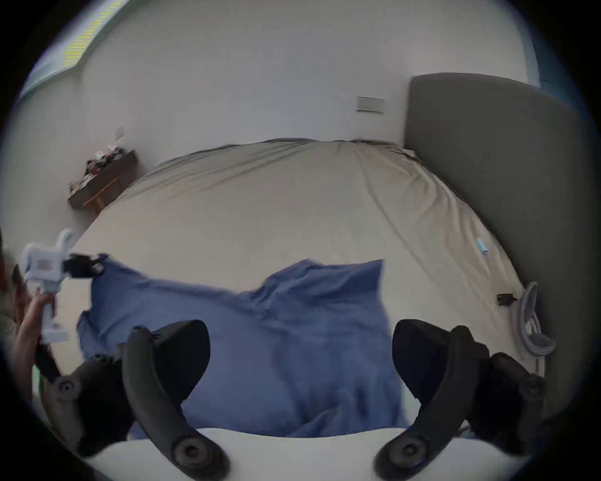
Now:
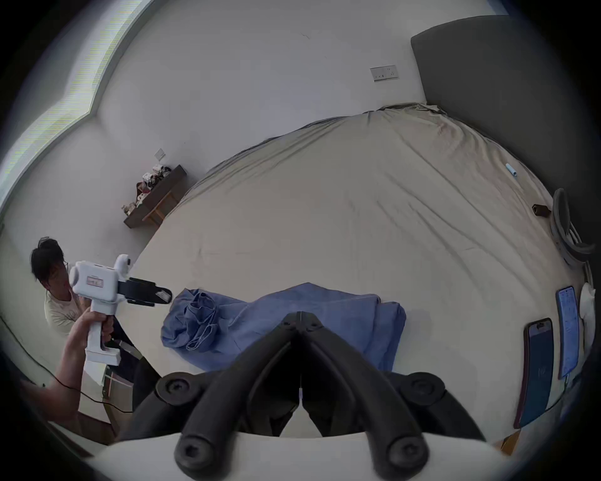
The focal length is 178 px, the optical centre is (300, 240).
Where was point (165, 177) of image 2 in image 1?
[116, 160]
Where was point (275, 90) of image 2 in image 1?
[250, 94]
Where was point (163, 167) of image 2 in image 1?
[118, 149]
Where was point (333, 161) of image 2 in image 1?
[283, 196]
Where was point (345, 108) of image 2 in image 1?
[316, 132]
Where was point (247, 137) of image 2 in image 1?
[207, 138]
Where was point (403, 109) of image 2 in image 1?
[377, 147]
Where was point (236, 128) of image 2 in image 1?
[198, 125]
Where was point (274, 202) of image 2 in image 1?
[203, 237]
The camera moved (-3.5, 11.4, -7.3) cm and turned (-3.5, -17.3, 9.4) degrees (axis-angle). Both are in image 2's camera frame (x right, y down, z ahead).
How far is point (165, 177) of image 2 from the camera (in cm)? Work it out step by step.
Same point in image 1: (116, 160)
Lens distortion: too large to triangulate
Estimated depth ≈ 140.7 cm
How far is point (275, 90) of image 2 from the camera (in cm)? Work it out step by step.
Same point in image 1: (250, 94)
Lens distortion: too large to triangulate
Estimated depth ≈ 96.3 cm
